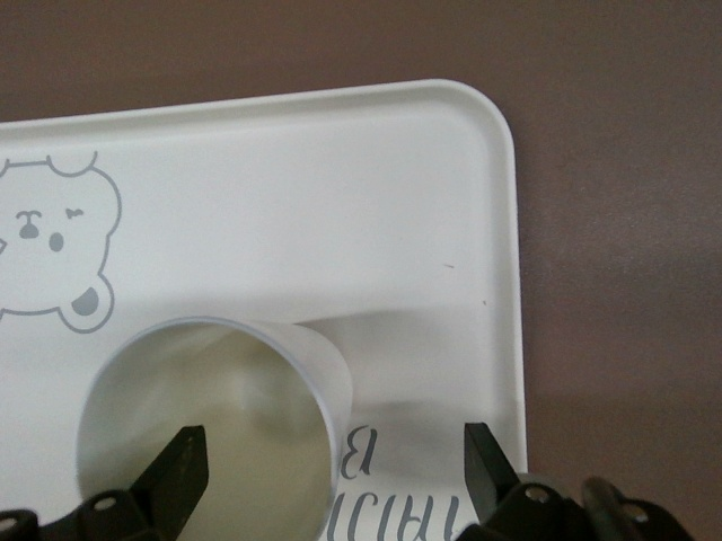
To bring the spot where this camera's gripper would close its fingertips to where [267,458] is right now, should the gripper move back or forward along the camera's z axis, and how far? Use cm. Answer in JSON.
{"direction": "forward", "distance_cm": 2.3}

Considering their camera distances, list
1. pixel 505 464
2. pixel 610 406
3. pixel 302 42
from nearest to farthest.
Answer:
pixel 505 464
pixel 610 406
pixel 302 42

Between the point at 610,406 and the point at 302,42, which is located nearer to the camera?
the point at 610,406

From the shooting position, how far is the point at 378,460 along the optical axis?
0.627ft

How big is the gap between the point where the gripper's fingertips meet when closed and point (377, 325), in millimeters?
49

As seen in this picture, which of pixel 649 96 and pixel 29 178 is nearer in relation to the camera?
pixel 649 96

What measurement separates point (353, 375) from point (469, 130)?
11.8 cm

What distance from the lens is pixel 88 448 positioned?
13.7 cm

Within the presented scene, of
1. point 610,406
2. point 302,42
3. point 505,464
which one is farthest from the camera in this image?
point 302,42

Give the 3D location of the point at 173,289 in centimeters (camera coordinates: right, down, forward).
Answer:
(-9.1, 0.8, 20.8)

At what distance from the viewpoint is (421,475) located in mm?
188

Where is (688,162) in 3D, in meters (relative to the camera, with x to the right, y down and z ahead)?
(0.134, -0.045, 0.178)

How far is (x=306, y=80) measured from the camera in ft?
0.66

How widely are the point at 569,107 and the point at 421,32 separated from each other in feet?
0.24

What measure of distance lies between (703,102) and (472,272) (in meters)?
0.12

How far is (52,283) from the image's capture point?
218mm

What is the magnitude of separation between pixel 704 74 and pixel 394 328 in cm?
16.5

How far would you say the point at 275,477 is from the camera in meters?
0.18

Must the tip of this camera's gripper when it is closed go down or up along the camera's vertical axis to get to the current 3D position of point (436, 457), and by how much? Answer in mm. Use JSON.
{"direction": "down", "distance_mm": 20}

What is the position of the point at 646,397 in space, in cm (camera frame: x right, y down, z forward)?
(11.6, 5.1, 17.8)

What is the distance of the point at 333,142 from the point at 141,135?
0.314 ft

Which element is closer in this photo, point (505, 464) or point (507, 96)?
point (505, 464)

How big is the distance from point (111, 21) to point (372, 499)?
26.3 cm

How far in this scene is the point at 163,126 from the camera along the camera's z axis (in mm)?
208

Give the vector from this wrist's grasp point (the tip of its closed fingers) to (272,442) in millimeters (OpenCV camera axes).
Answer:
(-30, 16, 29)

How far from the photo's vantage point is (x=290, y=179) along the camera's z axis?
0.20m

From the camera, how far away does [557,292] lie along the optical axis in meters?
0.18
